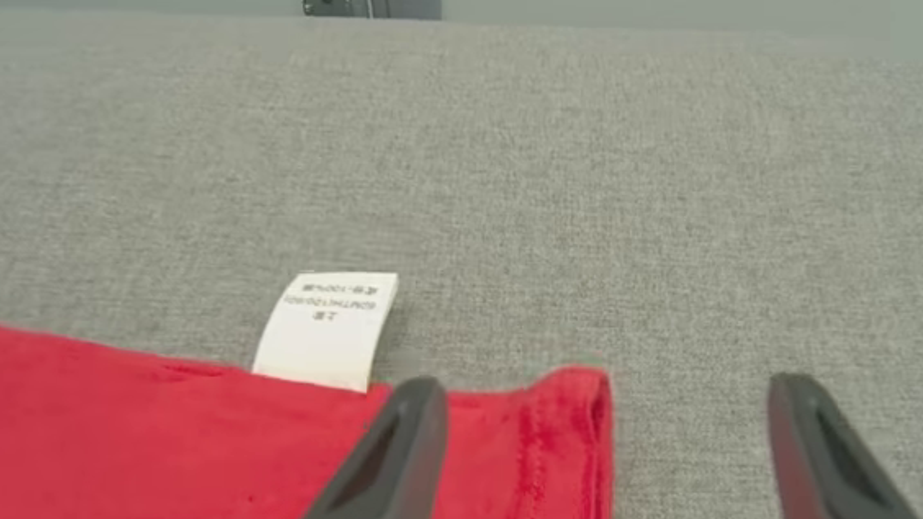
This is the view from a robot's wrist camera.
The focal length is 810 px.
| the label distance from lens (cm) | 19 |
